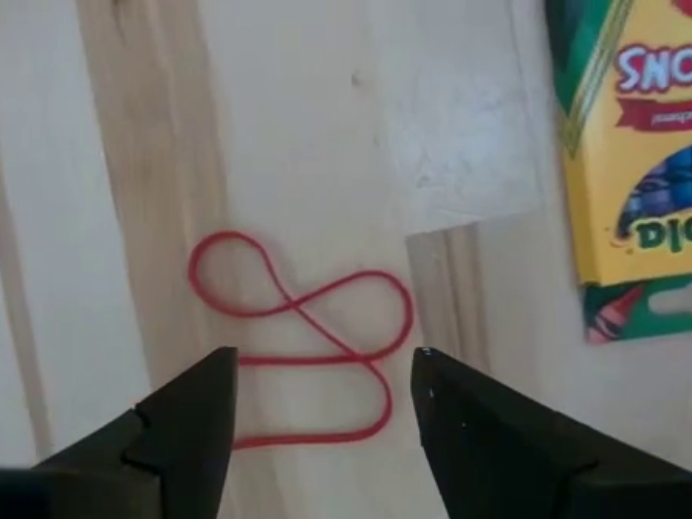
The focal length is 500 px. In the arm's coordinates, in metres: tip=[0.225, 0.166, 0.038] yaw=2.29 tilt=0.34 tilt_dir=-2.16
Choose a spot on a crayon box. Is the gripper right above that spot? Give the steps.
Crayon box: pixel (671, 147)
Going straight down, the gripper lands at: (325, 335)
Offset right in the image ≈ 0.096 m
Offset up in the image ≈ 0.055 m
Image right, in the arm's axes = (cos(yaw), sin(yaw)) = (cos(2.29), sin(2.29)) = (-0.659, 0.752)
Image up, in the arm's axes = (-sin(yaw), cos(yaw)) = (-0.752, -0.659)
Move = offset right × image right + offset up × image up = 0.096 × (-0.659, 0.752) + 0.055 × (-0.752, -0.659) = (-0.105, 0.036) m
New position = tip + move = (0.225, 0.166) + (-0.105, 0.036) = (0.120, 0.202) m
Distance to move = √((-0.105)² + 0.036²) = 0.111 m
Lined up (within 0.02 m)? 0.111 ≥ 0.02, so no
